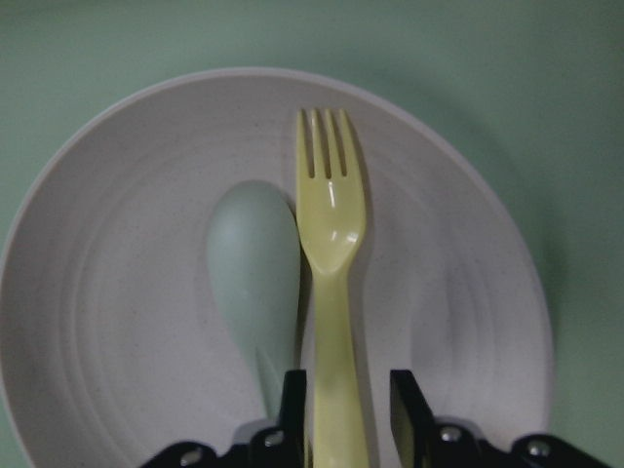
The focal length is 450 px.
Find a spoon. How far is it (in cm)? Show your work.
Location: (252, 243)
Opposite edges: (253, 181), (253, 374)
Span in the image = 374 - 181 = 193 px
Real span ≈ 7.2 cm
Depth = focal length * real span / span in the image = 450 * 7.2 / 193 = 16.8 cm
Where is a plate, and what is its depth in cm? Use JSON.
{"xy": [122, 363], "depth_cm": 18.9}
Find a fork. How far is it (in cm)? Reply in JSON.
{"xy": [330, 192], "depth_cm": 16.0}
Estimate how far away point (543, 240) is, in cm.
16.2
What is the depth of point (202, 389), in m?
0.19
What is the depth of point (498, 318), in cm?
15.3
